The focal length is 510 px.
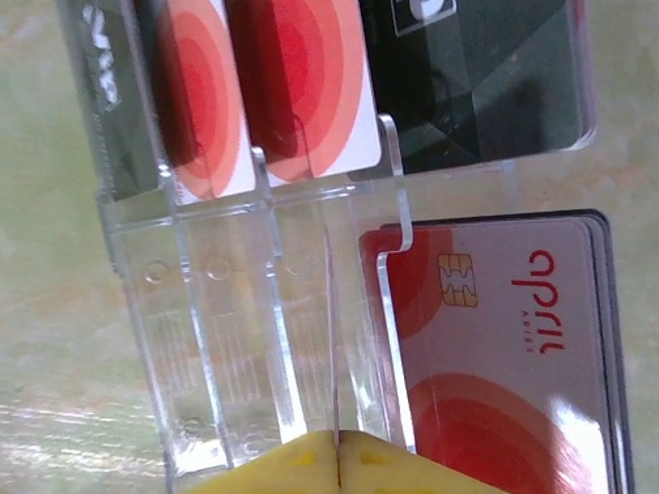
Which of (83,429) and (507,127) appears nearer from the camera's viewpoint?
(507,127)

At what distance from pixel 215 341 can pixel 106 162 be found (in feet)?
0.248

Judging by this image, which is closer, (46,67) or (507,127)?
(507,127)

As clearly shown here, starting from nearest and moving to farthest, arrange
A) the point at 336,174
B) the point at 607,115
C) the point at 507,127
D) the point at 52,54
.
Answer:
1. the point at 507,127
2. the point at 336,174
3. the point at 52,54
4. the point at 607,115

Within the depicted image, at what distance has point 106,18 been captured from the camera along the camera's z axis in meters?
0.149

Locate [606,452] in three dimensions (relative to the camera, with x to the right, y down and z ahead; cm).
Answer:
(4.8, 3.6, 8.8)

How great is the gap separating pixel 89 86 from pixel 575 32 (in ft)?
0.519

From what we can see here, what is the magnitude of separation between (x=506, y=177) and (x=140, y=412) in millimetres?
168

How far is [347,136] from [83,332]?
5.29 inches

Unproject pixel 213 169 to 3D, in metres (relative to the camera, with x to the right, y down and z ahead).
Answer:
(-0.031, -0.021, 0.135)

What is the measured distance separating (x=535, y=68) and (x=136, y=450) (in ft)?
0.613

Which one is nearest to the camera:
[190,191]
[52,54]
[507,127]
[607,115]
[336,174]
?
[507,127]

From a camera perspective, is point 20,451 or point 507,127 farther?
point 20,451

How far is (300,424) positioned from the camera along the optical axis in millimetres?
199

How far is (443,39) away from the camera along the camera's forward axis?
0.097 metres

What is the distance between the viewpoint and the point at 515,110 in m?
0.088

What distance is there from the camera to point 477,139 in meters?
0.096

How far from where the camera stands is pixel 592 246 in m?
0.082

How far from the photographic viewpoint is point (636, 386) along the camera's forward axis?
0.717 feet

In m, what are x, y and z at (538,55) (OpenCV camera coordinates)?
(0.034, -0.031, 0.083)

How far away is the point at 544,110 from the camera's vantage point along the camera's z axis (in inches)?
3.31

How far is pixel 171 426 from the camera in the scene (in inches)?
7.60
